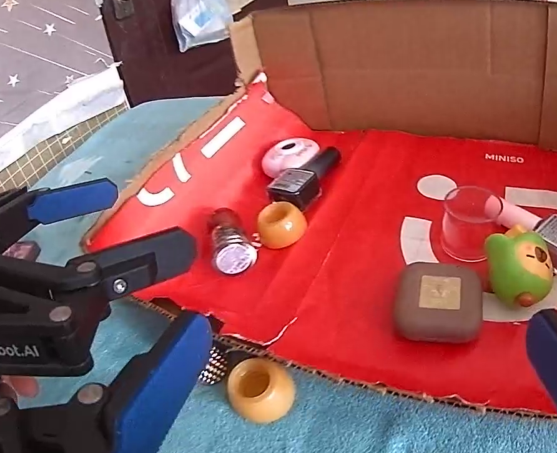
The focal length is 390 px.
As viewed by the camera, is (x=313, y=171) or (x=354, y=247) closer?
(x=354, y=247)

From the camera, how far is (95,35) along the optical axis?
2.574 ft

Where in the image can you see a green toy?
[520, 273]

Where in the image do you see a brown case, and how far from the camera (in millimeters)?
(437,302), 188 millimeters

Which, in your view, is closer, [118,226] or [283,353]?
[283,353]

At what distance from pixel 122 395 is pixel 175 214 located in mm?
241

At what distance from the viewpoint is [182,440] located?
0.190 m

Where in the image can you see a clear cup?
(467, 226)

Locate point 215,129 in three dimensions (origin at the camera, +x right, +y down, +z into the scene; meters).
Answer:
(-0.061, -0.089, 0.347)

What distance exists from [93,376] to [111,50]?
2.817ft

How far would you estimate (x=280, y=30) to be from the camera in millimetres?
346

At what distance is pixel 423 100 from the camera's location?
321 millimetres

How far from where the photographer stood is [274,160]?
1.090ft

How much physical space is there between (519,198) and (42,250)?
1.565 feet

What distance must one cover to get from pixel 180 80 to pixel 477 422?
45.95 inches

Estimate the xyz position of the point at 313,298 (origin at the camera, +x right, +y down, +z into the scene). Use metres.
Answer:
(0.021, 0.045, 0.235)

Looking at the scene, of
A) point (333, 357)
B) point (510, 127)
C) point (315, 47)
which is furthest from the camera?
point (315, 47)

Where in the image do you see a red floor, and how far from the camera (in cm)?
(367, 207), 28.6 cm

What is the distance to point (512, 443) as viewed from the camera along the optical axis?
137 mm

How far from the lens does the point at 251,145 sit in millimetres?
364

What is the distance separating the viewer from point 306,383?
0.652 feet
